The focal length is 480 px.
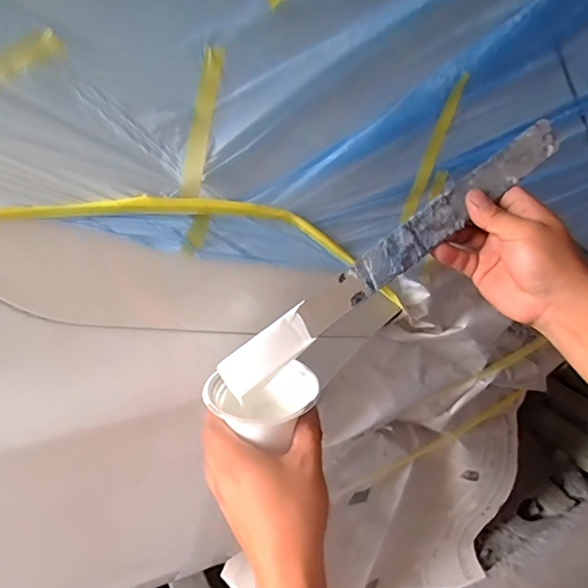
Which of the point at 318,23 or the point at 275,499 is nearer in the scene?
the point at 275,499

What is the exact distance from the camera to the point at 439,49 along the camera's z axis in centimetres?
42.4

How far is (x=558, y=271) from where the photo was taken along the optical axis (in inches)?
14.09

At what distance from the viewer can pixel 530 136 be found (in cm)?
40.7

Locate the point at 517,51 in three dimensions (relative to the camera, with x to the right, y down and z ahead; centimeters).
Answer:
(21.7, -23.5, 46.8)

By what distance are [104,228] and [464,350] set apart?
0.46m

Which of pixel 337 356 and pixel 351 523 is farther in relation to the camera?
pixel 351 523

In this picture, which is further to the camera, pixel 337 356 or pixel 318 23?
pixel 337 356

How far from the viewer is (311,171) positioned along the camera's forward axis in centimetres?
40.5

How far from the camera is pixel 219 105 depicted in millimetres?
366

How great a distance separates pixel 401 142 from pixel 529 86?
16.9 cm

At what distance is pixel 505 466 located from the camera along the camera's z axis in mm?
850

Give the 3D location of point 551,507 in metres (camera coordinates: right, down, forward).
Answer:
(0.563, 0.467, 1.055)

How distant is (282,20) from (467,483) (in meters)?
0.78

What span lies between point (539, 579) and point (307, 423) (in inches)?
31.06

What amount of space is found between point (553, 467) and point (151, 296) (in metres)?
1.04

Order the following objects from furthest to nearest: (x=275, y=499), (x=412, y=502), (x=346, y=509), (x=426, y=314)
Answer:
(x=412, y=502) → (x=346, y=509) → (x=426, y=314) → (x=275, y=499)

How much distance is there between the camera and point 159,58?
341mm

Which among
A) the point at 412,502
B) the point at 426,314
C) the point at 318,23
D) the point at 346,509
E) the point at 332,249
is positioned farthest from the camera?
the point at 412,502

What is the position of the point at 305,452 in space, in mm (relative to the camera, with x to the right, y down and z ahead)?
(8, 115, 352)

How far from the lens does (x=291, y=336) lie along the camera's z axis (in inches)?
15.18

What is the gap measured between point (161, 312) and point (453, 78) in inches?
14.86

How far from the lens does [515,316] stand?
393mm
